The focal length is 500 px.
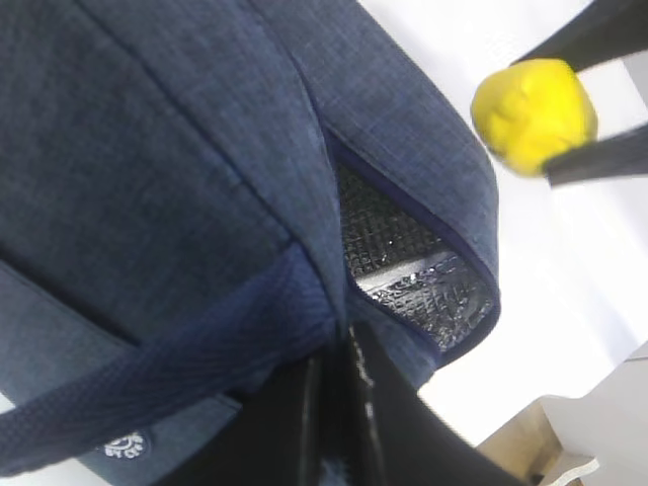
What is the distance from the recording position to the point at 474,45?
0.49 metres

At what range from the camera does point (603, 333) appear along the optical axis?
17.51 inches

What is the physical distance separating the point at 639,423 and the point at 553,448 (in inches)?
10.78

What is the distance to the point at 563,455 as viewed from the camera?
141.3 centimetres

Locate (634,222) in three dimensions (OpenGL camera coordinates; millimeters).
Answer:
(320, 5, -519)

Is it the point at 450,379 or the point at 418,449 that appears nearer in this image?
the point at 418,449

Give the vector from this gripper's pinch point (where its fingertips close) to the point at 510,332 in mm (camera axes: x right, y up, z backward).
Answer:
(142, -47, -269)

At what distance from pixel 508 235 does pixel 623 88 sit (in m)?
0.34

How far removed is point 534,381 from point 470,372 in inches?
2.65

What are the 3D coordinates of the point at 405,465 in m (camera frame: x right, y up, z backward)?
(0.011, -0.033, -0.069)

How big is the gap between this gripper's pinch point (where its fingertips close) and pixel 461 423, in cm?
26.0

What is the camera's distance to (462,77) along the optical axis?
0.47 metres

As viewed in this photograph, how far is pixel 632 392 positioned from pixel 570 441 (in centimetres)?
28.1

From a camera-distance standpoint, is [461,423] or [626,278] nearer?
[461,423]

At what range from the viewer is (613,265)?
47.9cm

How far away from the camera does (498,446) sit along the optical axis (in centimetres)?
133.6

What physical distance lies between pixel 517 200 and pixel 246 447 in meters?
0.41

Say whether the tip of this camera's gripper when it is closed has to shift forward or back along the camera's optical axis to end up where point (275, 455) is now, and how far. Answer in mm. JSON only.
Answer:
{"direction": "back", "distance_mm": 48}

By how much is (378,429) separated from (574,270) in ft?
1.40

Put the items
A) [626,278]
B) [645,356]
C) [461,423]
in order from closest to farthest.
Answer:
[461,423], [626,278], [645,356]

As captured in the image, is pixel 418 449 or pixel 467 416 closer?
pixel 418 449

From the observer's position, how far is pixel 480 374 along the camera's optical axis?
36.0 centimetres

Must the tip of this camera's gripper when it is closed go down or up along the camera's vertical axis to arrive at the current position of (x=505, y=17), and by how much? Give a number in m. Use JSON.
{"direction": "up", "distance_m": 0.257}

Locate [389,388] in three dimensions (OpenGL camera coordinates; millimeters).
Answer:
(12, -30, -92)

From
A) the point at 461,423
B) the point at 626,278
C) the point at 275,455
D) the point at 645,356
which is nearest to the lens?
the point at 275,455

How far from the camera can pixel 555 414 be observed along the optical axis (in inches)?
55.26

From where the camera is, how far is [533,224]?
441 mm
